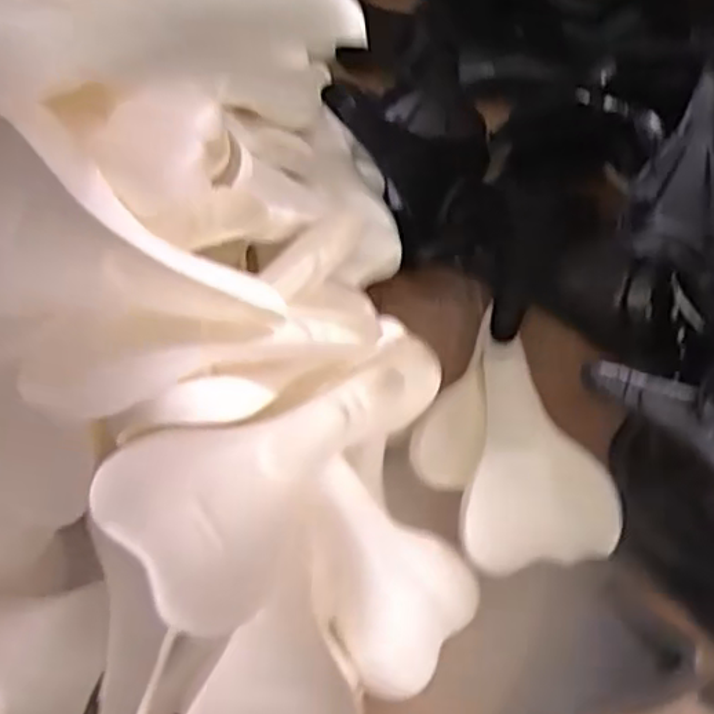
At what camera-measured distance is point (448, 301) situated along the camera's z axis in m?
0.995

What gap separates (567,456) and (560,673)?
206 millimetres

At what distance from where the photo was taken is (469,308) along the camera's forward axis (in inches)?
39.10

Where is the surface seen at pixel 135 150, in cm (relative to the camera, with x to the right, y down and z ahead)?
(-14.8, -13.8, 53.5)

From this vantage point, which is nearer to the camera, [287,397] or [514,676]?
[287,397]

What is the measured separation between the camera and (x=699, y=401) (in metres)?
0.710

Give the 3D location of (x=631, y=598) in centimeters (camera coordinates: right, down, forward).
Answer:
(26.4, 23.2, 76.0)

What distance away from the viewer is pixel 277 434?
63.7 centimetres

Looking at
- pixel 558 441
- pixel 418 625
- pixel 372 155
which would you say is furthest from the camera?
pixel 372 155

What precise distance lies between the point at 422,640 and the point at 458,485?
0.527ft

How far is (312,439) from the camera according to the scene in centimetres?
65.4

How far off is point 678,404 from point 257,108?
52.9 centimetres

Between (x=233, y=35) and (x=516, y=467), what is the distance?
1.716 ft

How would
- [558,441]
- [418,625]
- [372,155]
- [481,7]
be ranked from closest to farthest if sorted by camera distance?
[418,625], [558,441], [372,155], [481,7]

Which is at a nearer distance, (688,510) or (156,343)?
(156,343)

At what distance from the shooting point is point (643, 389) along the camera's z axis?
2.345 ft

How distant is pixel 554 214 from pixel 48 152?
2.297 ft

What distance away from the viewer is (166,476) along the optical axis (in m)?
0.601

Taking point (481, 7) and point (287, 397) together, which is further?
point (481, 7)

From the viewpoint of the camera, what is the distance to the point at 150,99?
571mm

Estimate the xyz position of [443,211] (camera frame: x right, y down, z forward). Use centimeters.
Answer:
(10.8, -18.2, 99.3)

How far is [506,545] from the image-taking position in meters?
0.799

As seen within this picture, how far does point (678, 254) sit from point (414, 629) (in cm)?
43.3
